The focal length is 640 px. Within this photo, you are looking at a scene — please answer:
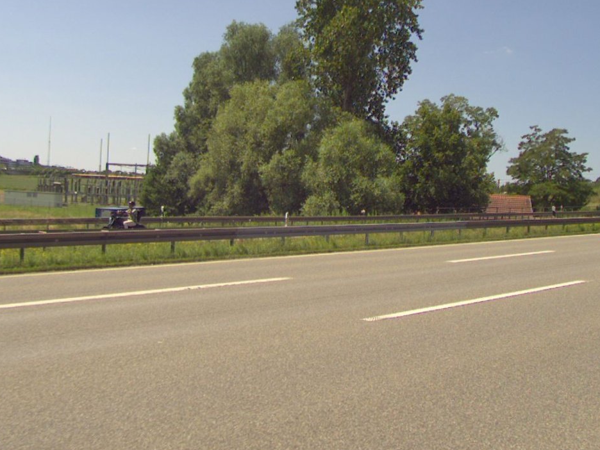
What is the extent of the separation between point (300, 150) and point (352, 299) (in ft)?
147

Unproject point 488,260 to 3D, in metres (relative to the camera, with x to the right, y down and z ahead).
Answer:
(4.79, 0.87, 16.78)

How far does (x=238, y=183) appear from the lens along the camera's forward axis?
5411 centimetres

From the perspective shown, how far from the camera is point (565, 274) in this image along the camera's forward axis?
45.4 feet

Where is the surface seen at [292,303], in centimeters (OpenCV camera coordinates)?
(-11, 110, 935)

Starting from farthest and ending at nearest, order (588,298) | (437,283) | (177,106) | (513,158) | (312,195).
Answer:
1. (513,158)
2. (177,106)
3. (312,195)
4. (437,283)
5. (588,298)

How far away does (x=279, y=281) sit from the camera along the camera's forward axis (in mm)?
11962

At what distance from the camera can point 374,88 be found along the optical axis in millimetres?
60257

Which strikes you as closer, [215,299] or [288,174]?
[215,299]

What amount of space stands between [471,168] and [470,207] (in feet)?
12.4

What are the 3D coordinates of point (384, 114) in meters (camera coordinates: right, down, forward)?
(8.09, -10.29, 61.69)

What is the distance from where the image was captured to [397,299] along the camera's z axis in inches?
396

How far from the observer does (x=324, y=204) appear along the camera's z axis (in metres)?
48.9

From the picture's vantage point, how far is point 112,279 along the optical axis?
1184 cm

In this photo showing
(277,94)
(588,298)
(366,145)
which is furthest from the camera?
(277,94)

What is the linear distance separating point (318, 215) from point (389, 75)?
2555cm

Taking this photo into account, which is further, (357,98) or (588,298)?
(357,98)

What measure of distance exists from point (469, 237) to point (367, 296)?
15.9 m

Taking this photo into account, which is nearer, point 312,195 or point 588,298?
point 588,298

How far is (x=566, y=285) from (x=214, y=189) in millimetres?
47424

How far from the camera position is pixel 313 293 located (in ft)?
33.9

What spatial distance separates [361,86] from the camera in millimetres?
59243

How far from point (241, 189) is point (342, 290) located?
43.5 metres
